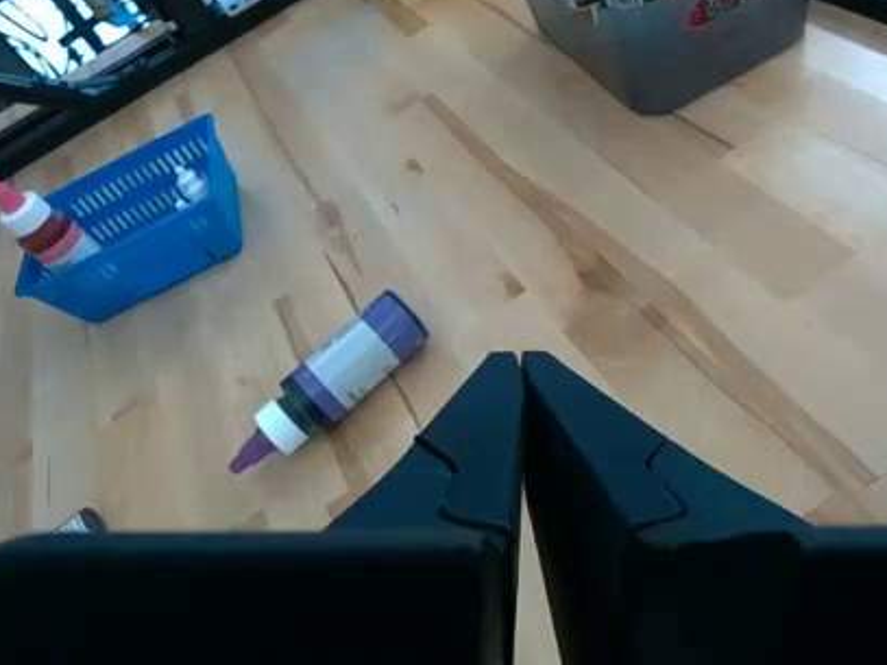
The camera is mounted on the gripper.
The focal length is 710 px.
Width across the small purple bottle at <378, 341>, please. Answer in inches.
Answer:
1.4 in.
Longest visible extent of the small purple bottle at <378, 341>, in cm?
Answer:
12.1 cm.
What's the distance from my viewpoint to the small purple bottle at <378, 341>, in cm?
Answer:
36.1 cm.
